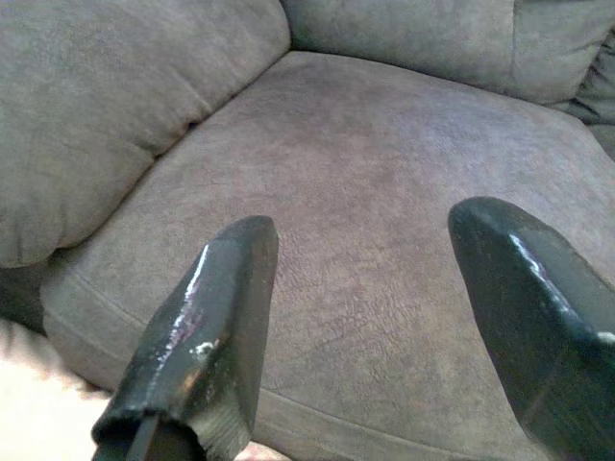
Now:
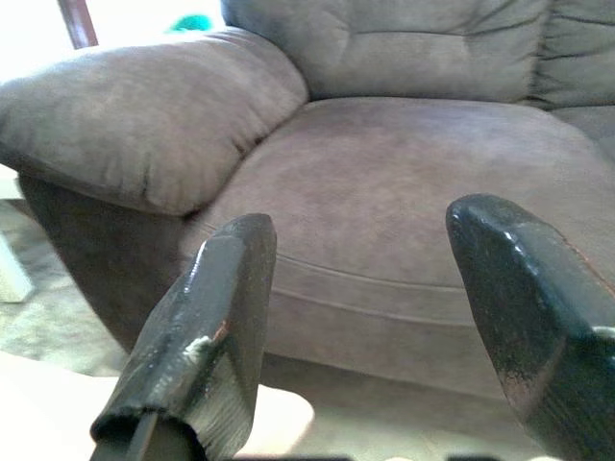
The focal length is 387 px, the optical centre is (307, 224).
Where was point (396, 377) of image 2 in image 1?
out of view
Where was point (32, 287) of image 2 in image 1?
out of view
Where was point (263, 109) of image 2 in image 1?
[207, 73]
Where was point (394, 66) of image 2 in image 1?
[410, 26]
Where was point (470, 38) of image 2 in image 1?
[522, 4]
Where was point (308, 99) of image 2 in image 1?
[288, 47]
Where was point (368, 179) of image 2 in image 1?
[323, 242]
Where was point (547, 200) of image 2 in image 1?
hidden
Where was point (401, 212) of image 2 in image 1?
[355, 316]
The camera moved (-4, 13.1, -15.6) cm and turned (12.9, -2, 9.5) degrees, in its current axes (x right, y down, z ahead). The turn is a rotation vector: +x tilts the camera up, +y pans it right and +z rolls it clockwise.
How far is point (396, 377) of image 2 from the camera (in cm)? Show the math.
In image 1: out of view, so can't triangulate
Estimated depth ≈ 44.6 cm
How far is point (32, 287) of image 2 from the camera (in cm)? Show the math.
In image 1: out of view, so can't triangulate
Estimated depth ≈ 94.9 cm
